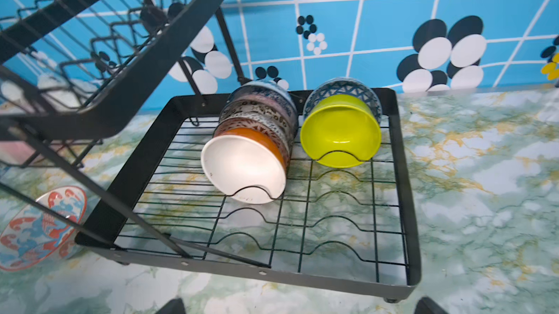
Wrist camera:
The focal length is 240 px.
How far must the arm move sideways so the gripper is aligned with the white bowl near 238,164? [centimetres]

left 8.6

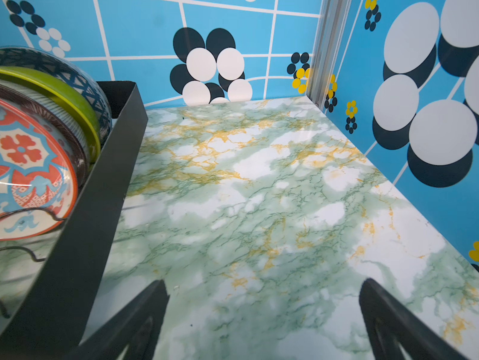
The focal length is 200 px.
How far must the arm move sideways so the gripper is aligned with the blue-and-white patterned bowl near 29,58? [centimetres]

left 22.2

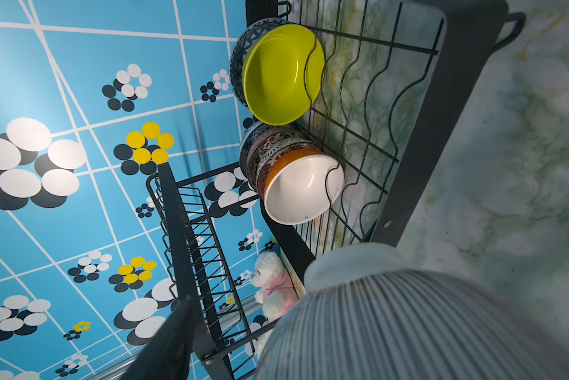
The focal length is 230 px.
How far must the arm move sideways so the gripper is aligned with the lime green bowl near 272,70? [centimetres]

right 2.6

